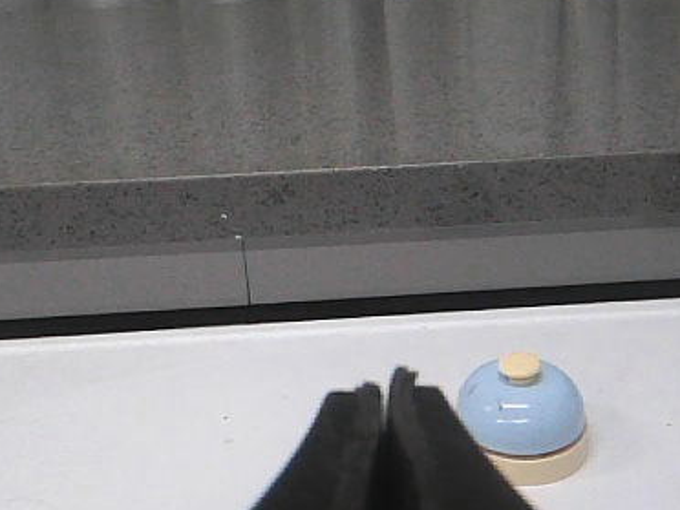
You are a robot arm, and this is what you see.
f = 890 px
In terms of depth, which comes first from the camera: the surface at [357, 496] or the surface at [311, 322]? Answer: surface at [357, 496]
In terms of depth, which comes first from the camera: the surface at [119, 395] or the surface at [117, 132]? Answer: surface at [119, 395]
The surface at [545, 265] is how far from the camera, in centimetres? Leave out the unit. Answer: 53.8
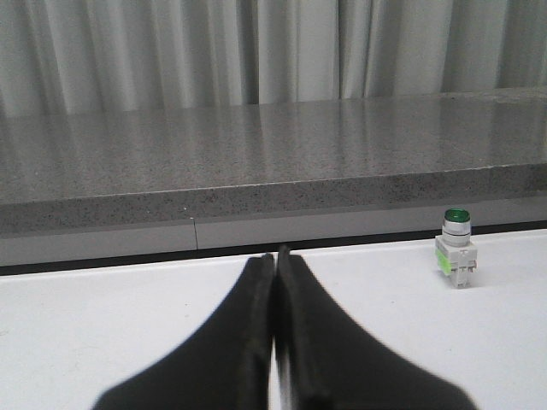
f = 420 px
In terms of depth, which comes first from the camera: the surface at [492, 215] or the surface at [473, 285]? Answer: surface at [473, 285]
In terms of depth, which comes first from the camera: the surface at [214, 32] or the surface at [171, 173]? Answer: surface at [171, 173]
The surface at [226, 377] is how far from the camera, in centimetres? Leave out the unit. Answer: 6.3
